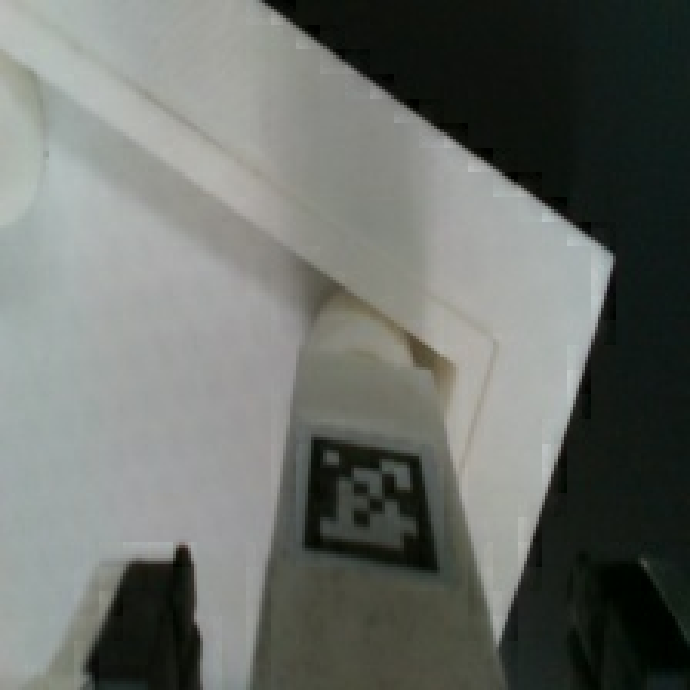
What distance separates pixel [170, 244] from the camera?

143 mm

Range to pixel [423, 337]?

117 mm

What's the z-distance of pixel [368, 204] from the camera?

113 mm

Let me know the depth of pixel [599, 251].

114 mm

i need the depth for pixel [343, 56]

135 mm

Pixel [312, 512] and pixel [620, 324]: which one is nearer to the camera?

Pixel [312, 512]

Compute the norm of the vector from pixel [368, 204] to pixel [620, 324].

81 mm

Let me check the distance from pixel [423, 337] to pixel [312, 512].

50 mm

